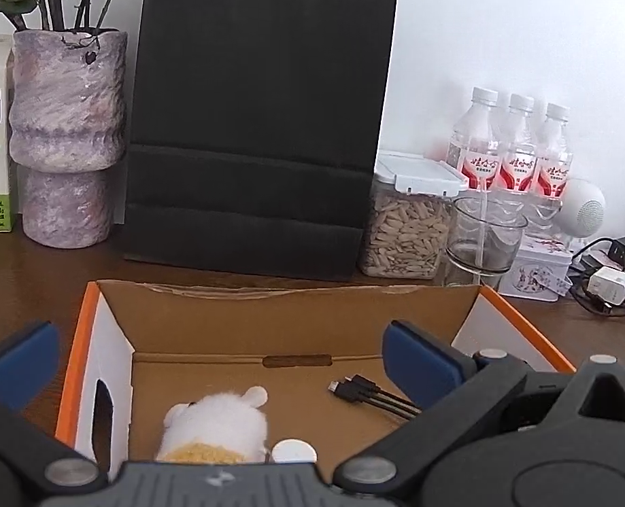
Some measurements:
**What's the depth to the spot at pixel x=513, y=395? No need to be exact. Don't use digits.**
Nine centimetres

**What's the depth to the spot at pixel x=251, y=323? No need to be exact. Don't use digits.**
Thirty-nine centimetres

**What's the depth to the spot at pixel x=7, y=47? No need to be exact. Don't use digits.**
Forty-five centimetres

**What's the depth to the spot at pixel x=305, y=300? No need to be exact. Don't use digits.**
Thirty-nine centimetres

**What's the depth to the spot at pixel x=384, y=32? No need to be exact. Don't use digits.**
Forty-six centimetres

